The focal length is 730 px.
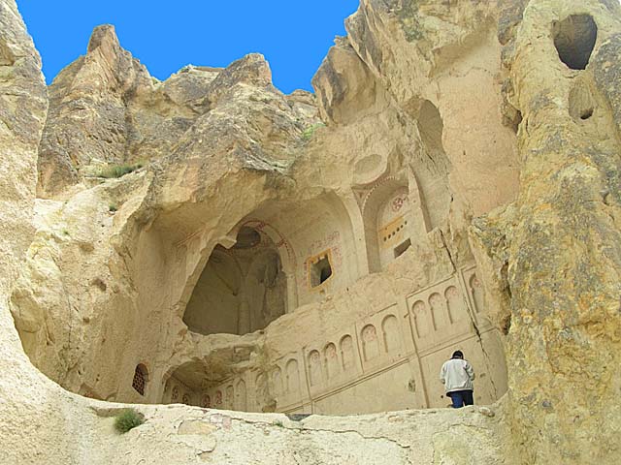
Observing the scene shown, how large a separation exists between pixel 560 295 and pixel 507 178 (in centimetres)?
378

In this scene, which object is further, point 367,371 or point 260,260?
point 260,260

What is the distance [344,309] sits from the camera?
13977 mm

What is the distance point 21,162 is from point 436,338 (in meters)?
7.00

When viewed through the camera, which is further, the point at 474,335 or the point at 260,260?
the point at 260,260

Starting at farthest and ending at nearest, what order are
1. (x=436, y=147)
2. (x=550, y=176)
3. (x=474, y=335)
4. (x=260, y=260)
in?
1. (x=260, y=260)
2. (x=436, y=147)
3. (x=474, y=335)
4. (x=550, y=176)

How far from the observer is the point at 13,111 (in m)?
10.3

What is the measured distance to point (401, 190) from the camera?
50.8 feet

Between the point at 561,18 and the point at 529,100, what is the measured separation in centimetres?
165

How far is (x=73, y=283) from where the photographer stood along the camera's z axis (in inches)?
497

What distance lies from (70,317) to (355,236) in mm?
6029

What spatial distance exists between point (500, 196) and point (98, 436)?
6478 mm

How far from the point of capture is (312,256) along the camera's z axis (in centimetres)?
1633

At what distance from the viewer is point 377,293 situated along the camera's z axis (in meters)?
13.6

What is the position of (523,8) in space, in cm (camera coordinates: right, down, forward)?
(337, -356, 1162)

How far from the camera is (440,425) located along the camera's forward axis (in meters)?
8.30

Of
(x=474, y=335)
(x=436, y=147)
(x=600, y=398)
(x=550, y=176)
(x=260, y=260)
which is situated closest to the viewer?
(x=600, y=398)

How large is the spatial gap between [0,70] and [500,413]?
8488 mm

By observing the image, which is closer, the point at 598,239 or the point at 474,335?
the point at 598,239

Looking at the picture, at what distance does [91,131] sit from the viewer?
818 inches

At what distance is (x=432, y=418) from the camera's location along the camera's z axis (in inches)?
332

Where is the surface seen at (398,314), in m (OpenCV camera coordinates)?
(1.57, 1.46, 13.09)

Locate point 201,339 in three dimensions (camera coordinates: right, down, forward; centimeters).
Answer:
(-222, 218, 1494)
